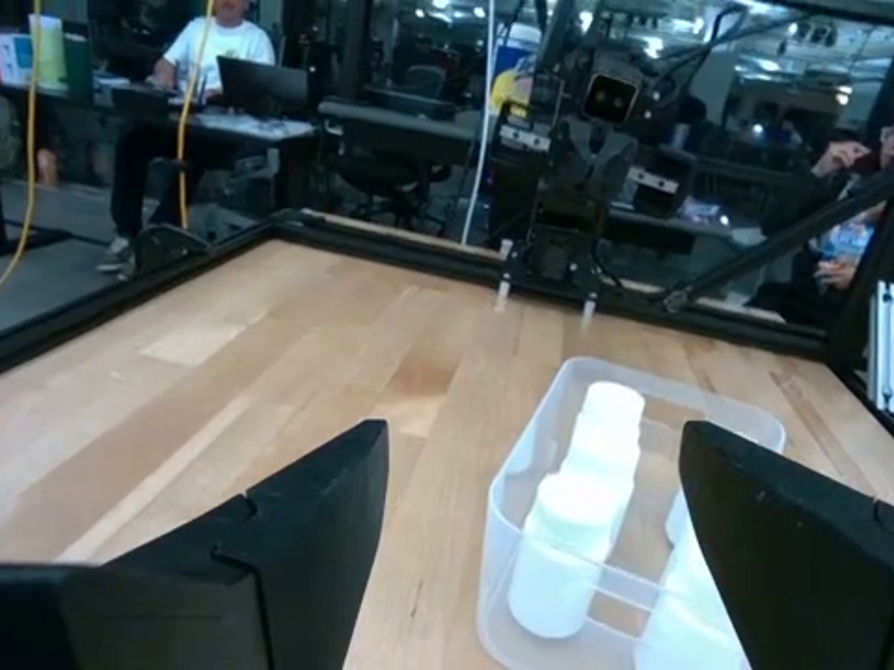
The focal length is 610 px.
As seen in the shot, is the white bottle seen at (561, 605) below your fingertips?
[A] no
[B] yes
B
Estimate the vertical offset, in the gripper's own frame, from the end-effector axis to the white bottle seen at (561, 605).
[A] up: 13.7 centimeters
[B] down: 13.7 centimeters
B
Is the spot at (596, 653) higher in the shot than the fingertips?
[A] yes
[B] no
B
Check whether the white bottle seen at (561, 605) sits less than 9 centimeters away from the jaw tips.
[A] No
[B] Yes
A
